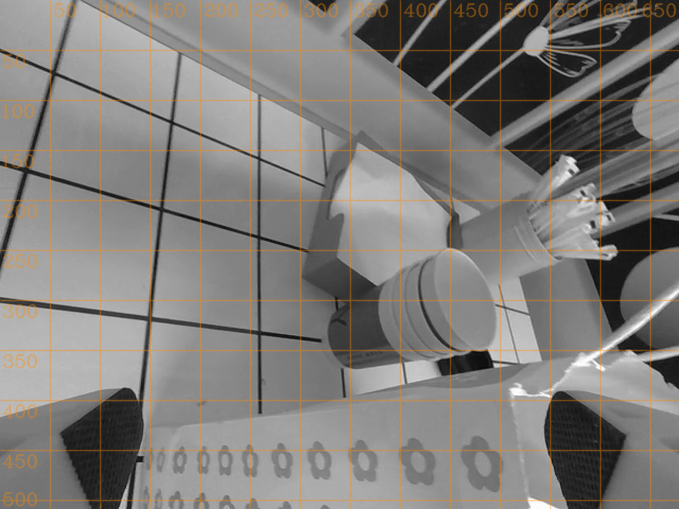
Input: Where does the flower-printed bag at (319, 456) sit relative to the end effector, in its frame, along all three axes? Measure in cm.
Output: 0.9 centimeters left; 7.1 centimeters down; 4.4 centimeters forward
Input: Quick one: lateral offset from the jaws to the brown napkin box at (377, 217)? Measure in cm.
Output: 4.4 centimeters right
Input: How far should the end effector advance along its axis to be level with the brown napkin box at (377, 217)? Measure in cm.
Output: roughly 40.9 centimeters
